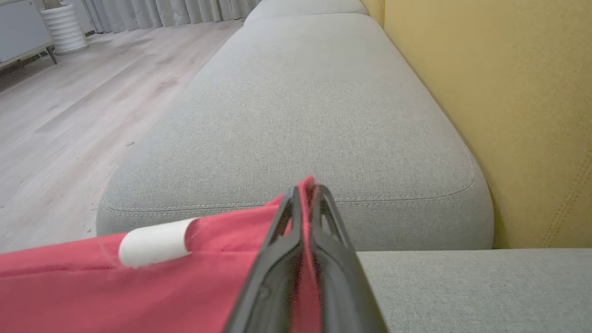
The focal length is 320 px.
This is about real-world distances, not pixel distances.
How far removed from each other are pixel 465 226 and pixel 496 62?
0.733ft

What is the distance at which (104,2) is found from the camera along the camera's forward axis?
3157 millimetres

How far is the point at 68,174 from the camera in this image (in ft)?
3.711

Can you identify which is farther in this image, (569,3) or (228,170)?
(228,170)

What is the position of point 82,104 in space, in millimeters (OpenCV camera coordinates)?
(-1116, -323, 1683)

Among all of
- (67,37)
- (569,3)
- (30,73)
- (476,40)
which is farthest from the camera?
(67,37)

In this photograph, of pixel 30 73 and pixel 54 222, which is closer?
pixel 54 222

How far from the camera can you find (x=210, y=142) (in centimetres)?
47.8

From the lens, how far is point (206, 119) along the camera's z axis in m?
0.541

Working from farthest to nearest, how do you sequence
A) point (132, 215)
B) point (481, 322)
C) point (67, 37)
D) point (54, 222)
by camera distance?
point (67, 37) → point (54, 222) → point (132, 215) → point (481, 322)

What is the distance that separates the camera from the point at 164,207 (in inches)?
16.21

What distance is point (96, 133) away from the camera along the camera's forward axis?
4.508 feet

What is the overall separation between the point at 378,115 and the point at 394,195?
6.34 inches

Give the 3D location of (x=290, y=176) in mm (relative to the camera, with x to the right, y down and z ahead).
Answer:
(-7, 13, 410)

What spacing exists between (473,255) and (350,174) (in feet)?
0.549

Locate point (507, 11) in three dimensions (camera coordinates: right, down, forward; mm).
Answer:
(268, -197, 393)

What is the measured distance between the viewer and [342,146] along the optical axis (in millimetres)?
437

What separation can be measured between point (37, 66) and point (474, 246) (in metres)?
3.163

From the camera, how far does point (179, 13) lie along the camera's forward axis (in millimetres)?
3196

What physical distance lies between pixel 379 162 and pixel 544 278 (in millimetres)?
213

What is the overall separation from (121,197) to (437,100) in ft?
1.919

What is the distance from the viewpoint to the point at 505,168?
40.2 centimetres

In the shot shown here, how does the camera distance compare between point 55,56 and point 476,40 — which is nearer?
point 476,40
